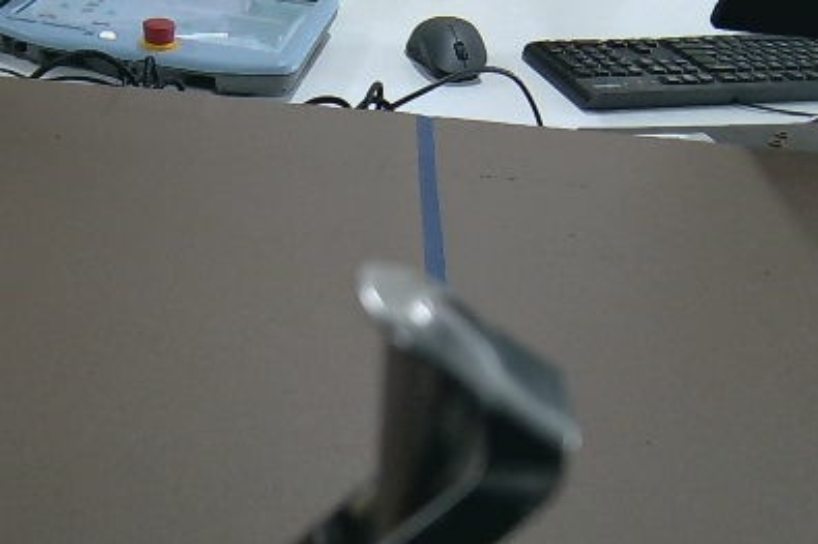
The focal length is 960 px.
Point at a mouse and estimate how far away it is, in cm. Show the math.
Pixel: (448, 46)
Endpoints: (409, 56), (479, 35)
Apparent size = √((479 − 409)² + (56 − 35)²) = 73 px
Real size ≈ 7.0 cm
Depth = focal length × real size / apparent size = 960 × 7.0 / 73 = 92.1 cm
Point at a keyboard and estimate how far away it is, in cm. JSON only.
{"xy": [603, 75], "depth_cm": 92.8}
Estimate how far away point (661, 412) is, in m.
0.402
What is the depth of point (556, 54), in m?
0.961
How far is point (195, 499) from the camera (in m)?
0.342
